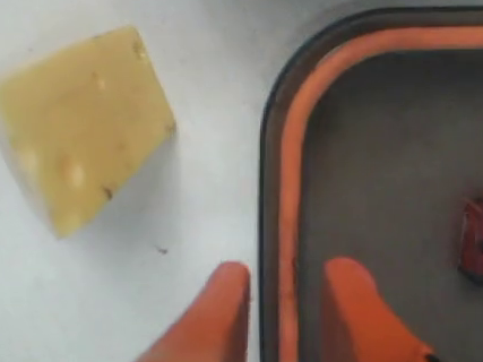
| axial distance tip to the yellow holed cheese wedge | 2.4cm |
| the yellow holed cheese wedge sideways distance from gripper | 4.8cm left |
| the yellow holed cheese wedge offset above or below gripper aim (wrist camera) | 3.5cm up |
